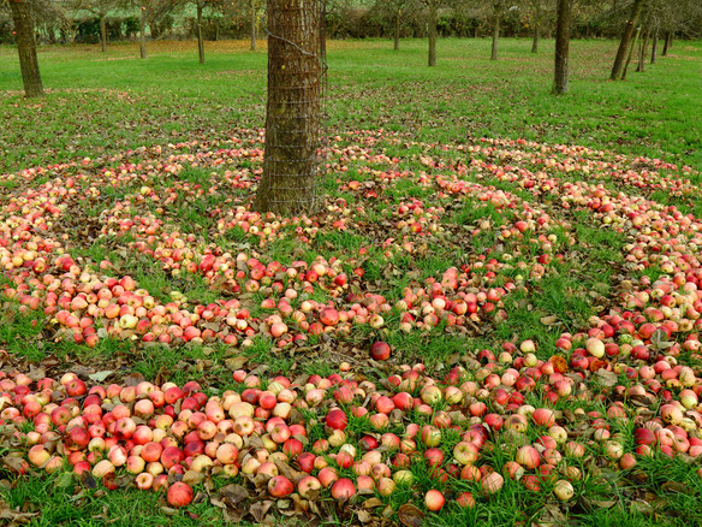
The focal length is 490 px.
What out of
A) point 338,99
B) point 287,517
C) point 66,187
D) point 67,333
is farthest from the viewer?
point 338,99

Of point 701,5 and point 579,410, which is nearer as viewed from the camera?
point 579,410

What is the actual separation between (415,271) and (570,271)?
1522 millimetres

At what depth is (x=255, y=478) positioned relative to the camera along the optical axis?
2.61m

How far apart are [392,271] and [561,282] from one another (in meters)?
1.55

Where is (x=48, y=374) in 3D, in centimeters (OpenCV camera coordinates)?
(-220, 81, 343)

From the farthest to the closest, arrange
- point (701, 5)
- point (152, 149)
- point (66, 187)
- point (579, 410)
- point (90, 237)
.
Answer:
point (701, 5), point (152, 149), point (66, 187), point (90, 237), point (579, 410)

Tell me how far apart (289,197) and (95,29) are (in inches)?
2205

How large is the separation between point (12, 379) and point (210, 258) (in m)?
2.00

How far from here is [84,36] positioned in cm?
4970

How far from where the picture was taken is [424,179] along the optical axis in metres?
6.89

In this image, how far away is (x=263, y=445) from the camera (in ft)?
9.15

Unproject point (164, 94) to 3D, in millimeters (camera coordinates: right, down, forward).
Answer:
(-6620, -5969, 16930)

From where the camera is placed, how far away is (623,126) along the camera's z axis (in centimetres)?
1200

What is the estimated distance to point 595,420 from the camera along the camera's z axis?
10.4 ft

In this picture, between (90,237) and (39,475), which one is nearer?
(39,475)

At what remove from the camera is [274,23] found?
5.06 m

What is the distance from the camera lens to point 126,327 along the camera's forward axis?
3846 millimetres

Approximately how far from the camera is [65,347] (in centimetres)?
368

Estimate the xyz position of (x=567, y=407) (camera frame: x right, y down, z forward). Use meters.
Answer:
(1.39, 0.92, 3.28)

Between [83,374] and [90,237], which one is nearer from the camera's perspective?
[83,374]

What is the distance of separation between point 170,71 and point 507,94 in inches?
715

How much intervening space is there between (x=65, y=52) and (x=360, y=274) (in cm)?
4924
